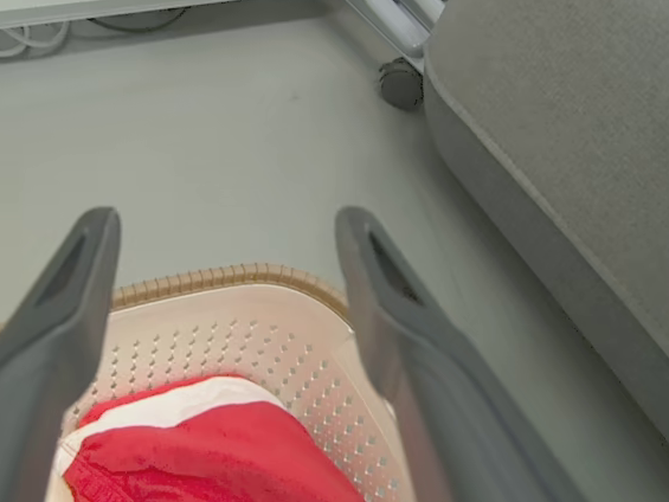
Which is the more faraway one, the spot at x=405, y=26 or the spot at x=74, y=328?
spot at x=405, y=26
Tell me how far it is between the spot at x=405, y=26 and the spot at x=554, y=343. (Unit: meters) Just the number.
0.394
camera to the spot at x=594, y=317 distance pls
(Unit: meters) Just the number.
0.511
what is distance of the spot at x=465, y=291 to the camera
(Unit: meters) Just the number.
0.587
Given the spot at x=345, y=197 and the spot at x=300, y=345, return the one farther from the camera.
spot at x=345, y=197
Depth reading at the spot at x=554, y=343? (Unit: meters) Just the number.
0.585
